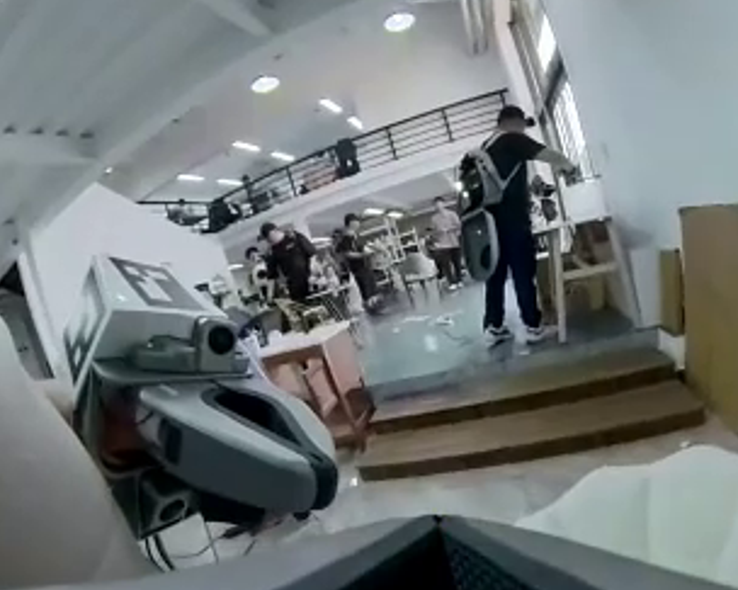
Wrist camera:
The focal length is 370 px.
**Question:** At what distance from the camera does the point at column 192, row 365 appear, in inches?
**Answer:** 8.3 inches or so.

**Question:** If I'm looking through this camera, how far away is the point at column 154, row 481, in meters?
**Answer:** I'd estimate 0.182 meters.

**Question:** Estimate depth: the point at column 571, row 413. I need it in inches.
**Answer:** Depth: 68.7 inches.

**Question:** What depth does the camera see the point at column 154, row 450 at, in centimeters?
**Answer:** Roughly 16.6 centimeters.

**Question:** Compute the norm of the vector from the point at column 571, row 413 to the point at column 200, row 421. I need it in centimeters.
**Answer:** About 206.6 centimeters, straight-line.

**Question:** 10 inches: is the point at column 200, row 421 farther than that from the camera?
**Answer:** no

